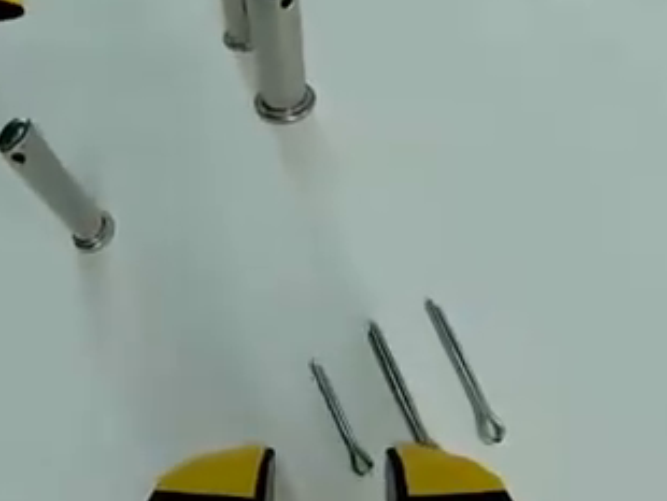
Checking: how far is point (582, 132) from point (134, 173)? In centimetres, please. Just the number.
20.6
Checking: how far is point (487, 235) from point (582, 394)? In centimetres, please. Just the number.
6.9
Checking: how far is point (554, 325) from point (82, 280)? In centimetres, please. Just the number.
17.6
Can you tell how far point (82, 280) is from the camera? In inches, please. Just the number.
6.1
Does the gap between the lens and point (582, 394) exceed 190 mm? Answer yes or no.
No
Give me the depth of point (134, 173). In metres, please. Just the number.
0.179
